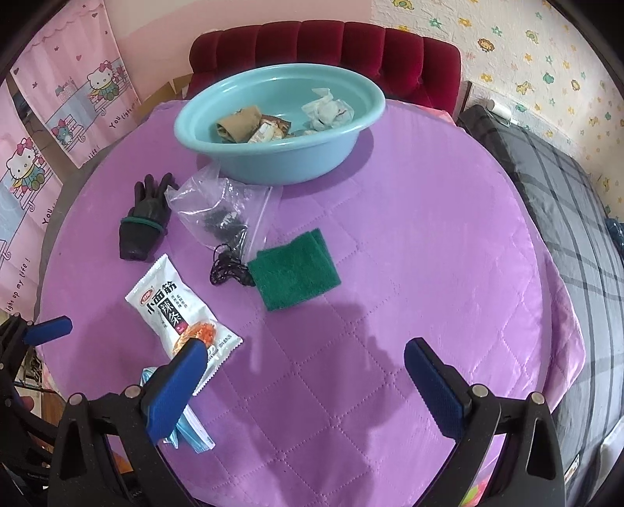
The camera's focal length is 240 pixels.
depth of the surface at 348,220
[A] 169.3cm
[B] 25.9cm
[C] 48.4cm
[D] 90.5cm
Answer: B
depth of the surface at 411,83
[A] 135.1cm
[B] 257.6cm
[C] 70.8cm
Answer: C
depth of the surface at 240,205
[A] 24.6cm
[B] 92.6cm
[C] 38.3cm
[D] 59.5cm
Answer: A
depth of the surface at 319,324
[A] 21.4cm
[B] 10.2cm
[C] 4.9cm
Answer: A
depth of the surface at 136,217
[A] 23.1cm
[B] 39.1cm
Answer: A
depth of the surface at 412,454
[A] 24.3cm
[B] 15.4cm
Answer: B
